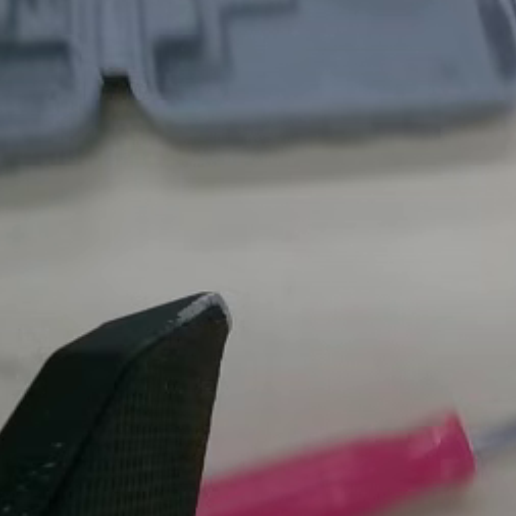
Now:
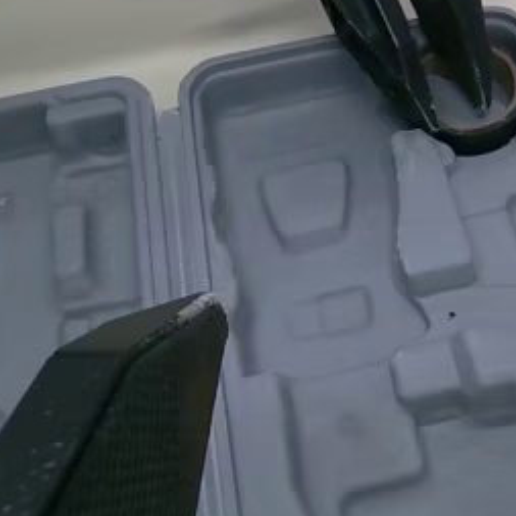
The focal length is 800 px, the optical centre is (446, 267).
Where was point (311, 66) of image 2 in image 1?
out of view
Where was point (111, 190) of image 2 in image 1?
out of view
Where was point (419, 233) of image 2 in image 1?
out of view
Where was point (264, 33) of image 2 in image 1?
out of view
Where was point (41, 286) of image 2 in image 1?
out of view
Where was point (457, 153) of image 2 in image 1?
out of view
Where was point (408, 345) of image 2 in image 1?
out of view
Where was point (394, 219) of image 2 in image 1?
out of view
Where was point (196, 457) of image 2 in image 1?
on the gripper
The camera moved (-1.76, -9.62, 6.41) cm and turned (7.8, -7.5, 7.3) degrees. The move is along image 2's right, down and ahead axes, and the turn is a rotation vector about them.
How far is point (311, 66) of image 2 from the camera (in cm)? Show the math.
Same point in image 1: out of view, so can't triangulate
Depth ≈ 26.3 cm
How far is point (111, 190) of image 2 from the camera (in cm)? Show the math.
Same point in image 1: out of view, so can't triangulate
Depth ≈ 24.6 cm
